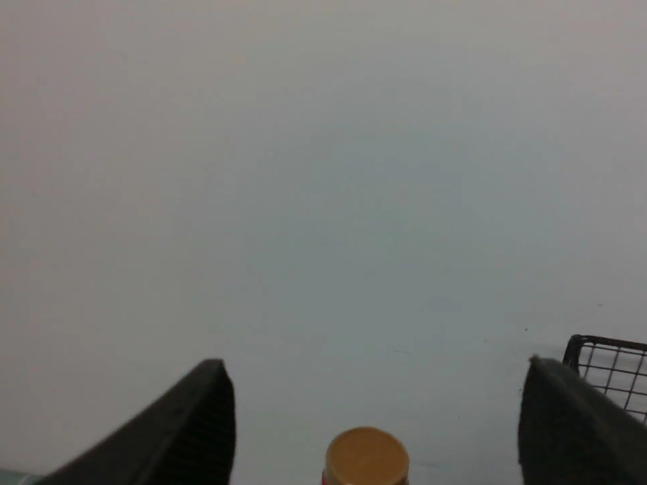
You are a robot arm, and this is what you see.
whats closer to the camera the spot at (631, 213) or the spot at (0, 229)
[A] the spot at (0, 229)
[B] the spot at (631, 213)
[B] the spot at (631, 213)
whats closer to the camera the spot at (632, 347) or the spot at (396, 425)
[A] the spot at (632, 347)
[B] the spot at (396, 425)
[A] the spot at (632, 347)
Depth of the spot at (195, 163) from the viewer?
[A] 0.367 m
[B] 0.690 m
[A] 0.367 m
